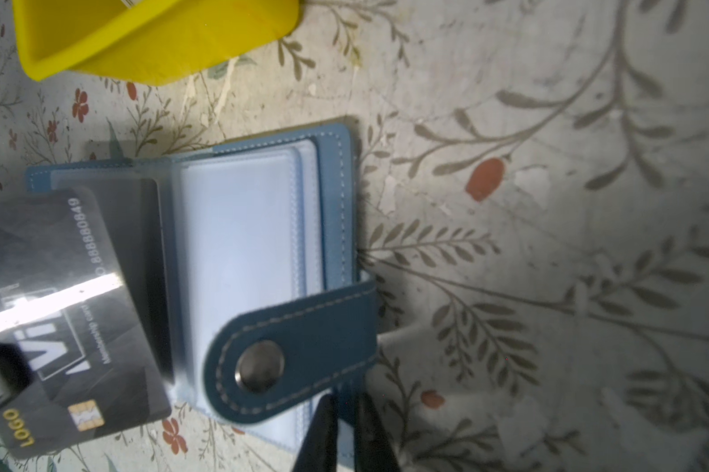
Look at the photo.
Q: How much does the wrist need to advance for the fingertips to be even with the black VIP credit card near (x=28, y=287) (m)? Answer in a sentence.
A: The gripper's remaining advance to be level with the black VIP credit card near (x=28, y=287) is 0.015 metres.
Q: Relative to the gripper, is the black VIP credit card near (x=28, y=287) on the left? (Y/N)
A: Y
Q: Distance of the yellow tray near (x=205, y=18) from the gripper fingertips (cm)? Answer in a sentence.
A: Measured from the fingertips, the yellow tray near (x=205, y=18) is 11.3 centimetres away.
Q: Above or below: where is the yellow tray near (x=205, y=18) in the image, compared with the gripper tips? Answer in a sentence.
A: In the image, the yellow tray near (x=205, y=18) is above the gripper tips.
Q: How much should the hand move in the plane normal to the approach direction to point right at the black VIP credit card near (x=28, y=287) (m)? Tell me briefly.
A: The gripper should go 0.101 metres left and 0.034 metres up.
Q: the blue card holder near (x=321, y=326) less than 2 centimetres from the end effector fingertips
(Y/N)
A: N
